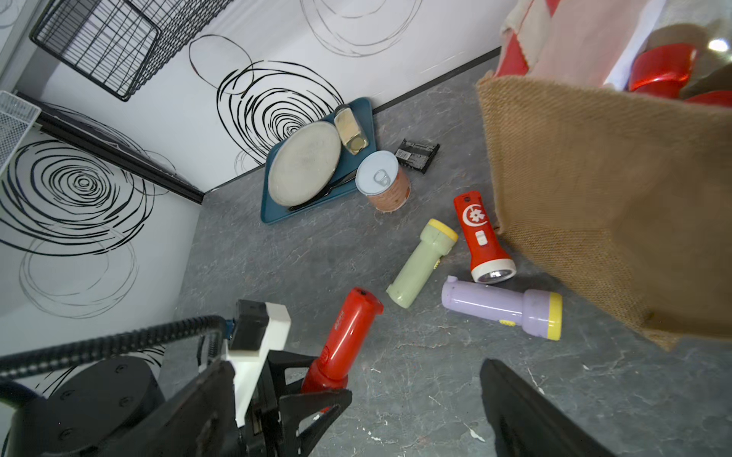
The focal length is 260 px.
The arm's lateral step to align the jaws with the red flashlight at (326,376) is 3.4 cm to the left.
According to the wrist camera, the red flashlight at (326,376) sits relative to the claw's center line at 15.9 cm down.
From the lens, the red flashlight at (326,376) is about 26.4 cm away.
